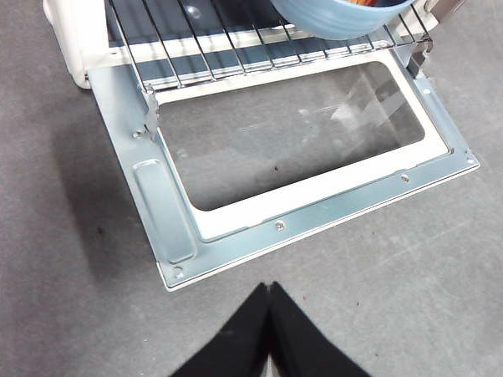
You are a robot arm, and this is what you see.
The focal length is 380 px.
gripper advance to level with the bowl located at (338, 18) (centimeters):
18.0
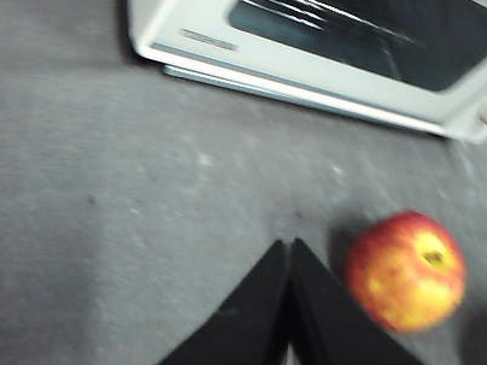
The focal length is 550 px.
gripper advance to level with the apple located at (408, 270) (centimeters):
18.1
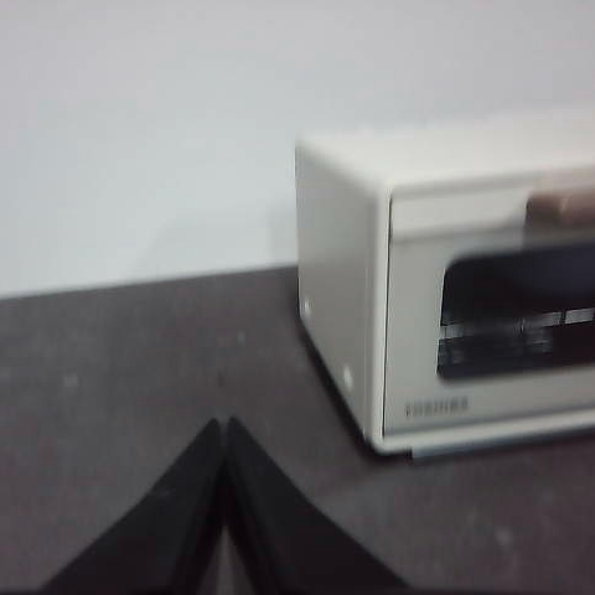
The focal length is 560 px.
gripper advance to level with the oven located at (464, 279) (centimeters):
20.2
